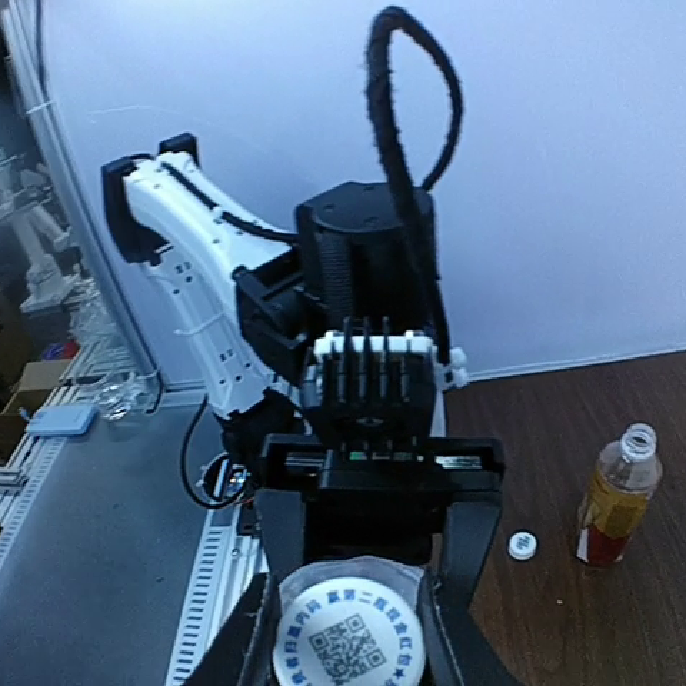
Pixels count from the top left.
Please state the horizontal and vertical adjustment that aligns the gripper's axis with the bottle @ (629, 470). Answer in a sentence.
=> Shift 25.1 cm to the right and 16.3 cm down.
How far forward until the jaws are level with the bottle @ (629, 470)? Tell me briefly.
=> Approximately 22.5 cm.
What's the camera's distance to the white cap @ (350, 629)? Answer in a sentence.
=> It's 8.1 cm away.
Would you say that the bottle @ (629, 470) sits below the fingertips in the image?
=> No.
